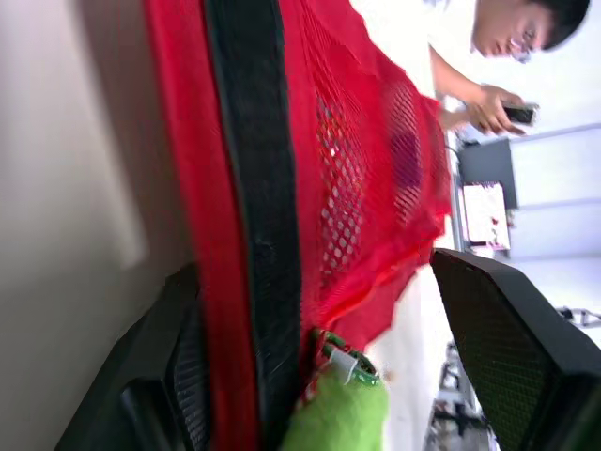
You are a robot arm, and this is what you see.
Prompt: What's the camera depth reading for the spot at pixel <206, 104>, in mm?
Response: 68

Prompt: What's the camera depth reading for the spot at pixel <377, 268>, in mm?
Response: 151

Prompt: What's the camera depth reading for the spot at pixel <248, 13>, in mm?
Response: 72

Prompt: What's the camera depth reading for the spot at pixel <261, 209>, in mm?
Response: 74

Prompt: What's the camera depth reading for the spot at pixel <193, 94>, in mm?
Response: 68

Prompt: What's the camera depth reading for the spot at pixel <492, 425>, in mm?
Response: 73

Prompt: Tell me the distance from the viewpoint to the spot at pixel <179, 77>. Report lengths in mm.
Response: 67

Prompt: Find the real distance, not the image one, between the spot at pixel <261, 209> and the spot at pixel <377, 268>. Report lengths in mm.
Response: 89

